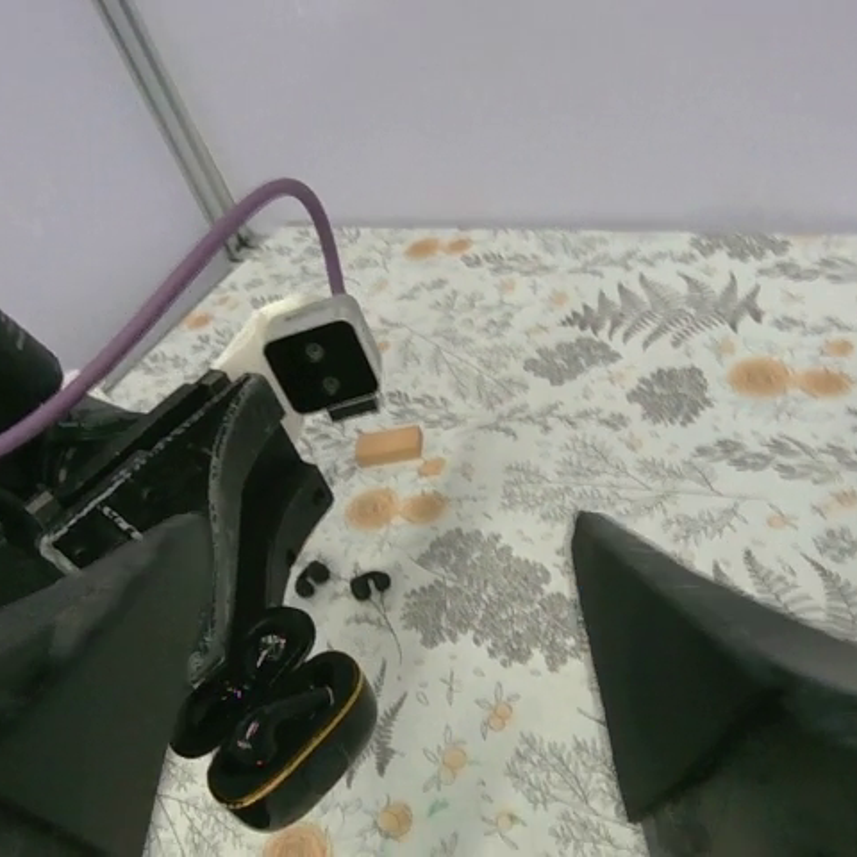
> Estimate the charging case near (x=270, y=670)'s real width, not how big it looks in the image. Give it in cm. Leave out the unit.
5
> For this image, determine the depth of the charging case near (x=270, y=670). Give it in cm. Leave out the unit.
23
